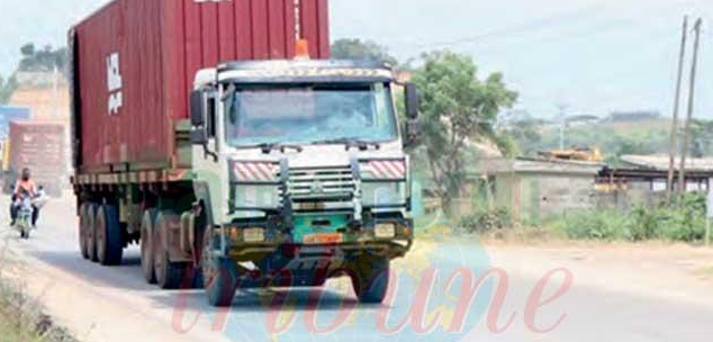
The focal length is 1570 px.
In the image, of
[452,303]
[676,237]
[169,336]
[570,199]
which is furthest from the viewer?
[570,199]

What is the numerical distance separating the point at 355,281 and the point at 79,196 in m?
11.8

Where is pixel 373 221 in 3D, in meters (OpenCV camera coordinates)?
(0.19, 0.54, 16.93)

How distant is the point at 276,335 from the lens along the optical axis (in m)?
15.3

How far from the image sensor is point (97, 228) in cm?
2645

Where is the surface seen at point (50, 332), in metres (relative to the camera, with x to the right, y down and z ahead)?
(-2.93, 1.54, 15.00)

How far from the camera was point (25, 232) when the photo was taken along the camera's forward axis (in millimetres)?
33679

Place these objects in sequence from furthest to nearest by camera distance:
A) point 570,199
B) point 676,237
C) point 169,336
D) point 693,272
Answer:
point 570,199
point 676,237
point 693,272
point 169,336

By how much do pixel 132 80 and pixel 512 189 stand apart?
28.3 meters

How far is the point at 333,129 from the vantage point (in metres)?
17.3

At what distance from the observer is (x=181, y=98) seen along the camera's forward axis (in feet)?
64.4

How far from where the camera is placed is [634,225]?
3482cm

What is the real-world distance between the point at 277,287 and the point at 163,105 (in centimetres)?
273

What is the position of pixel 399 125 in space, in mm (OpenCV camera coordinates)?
(487, -512, 17717)

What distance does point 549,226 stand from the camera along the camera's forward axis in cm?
3624

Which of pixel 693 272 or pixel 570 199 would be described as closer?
pixel 693 272

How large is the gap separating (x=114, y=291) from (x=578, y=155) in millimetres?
54353

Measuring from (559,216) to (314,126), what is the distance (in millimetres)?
22608

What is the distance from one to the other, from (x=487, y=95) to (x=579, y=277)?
1302 inches

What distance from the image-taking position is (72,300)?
62.8 ft

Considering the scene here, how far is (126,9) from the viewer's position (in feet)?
72.9

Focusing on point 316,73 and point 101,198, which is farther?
point 101,198

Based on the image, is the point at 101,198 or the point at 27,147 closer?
the point at 101,198
